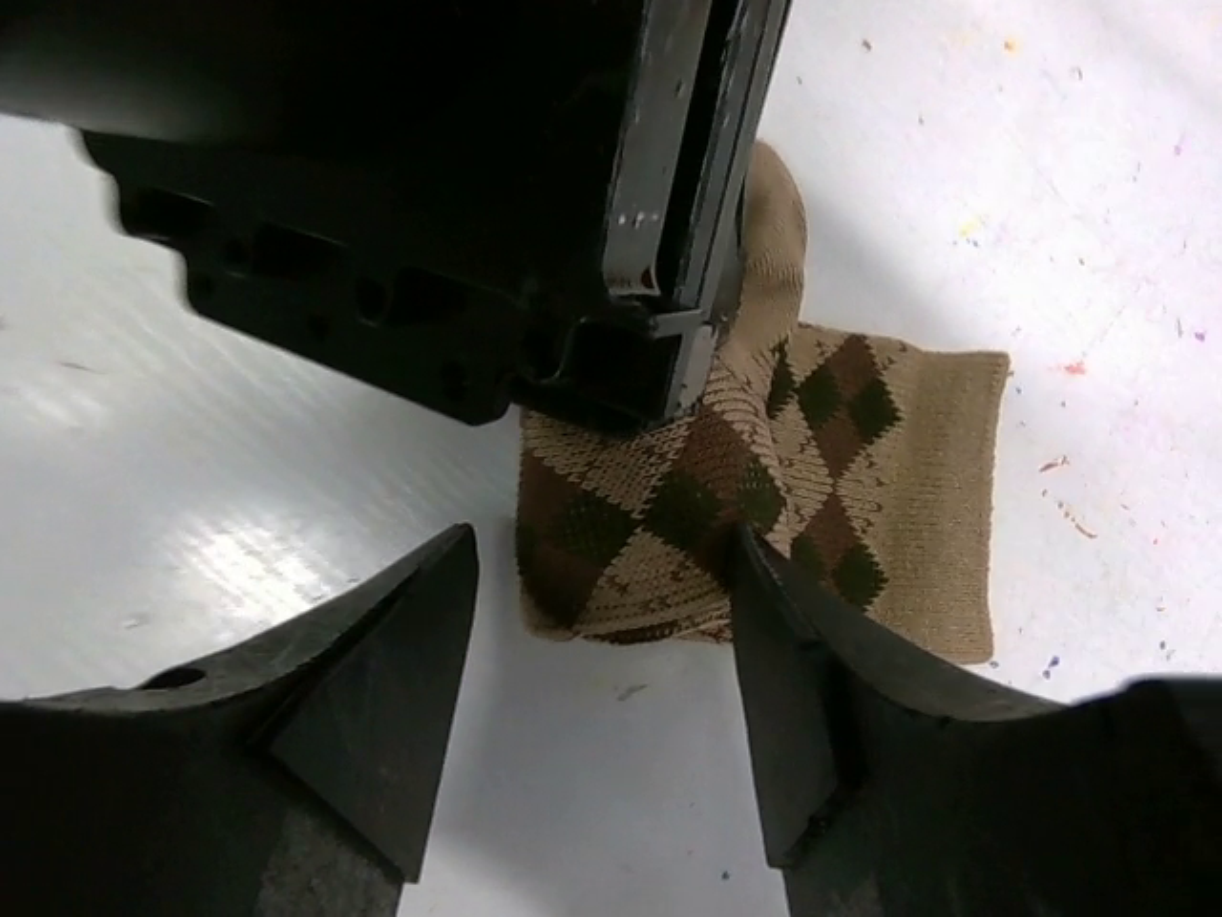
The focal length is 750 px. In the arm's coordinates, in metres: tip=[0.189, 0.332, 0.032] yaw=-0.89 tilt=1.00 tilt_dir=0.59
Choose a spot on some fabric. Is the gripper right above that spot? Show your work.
Fabric: pixel (837, 440)
Where the gripper would land: (599, 547)
Offset right in the picture ≈ 0.058 m
Offset up in the picture ≈ 0.025 m
Picture right, in the arm's axes = (cos(yaw), sin(yaw)) = (cos(-0.89), sin(-0.89)) = (0.629, -0.777)
Picture up, in the arm's axes = (-sin(yaw), cos(yaw)) = (0.777, 0.629)
Move = offset right × picture right + offset up × picture up = 0.058 × (0.629, -0.777) + 0.025 × (0.777, 0.629) = (0.056, -0.029) m
New position = tip + move = (0.189, 0.332) + (0.056, -0.029) = (0.245, 0.303) m
Length of the move = √(0.056² + (-0.029)²) = 0.063 m
Lined up (within 0.02 m)? 0.063 ≥ 0.02, so no
